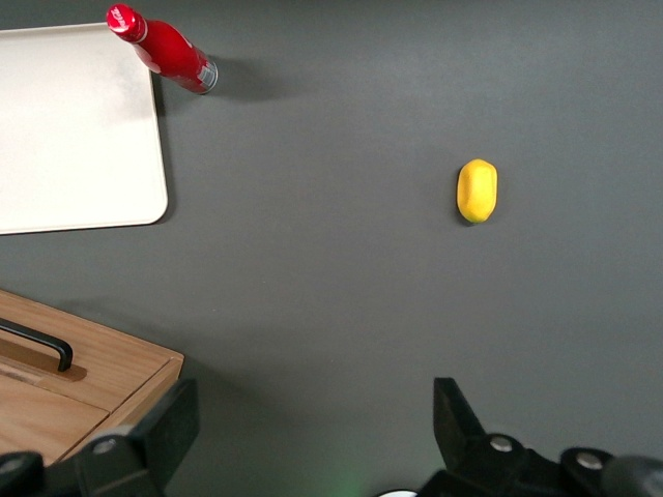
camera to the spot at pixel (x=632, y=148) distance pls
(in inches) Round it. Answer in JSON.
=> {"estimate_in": 21}
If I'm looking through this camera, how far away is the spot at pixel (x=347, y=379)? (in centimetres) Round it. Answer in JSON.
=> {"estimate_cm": 59}
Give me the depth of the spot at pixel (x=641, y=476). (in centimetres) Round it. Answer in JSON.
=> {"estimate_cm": 8}
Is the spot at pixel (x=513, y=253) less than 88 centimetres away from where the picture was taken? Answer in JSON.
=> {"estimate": true}
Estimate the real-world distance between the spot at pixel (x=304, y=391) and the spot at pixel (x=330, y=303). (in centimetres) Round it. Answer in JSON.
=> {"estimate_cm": 14}
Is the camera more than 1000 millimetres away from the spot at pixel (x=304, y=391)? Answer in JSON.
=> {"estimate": false}
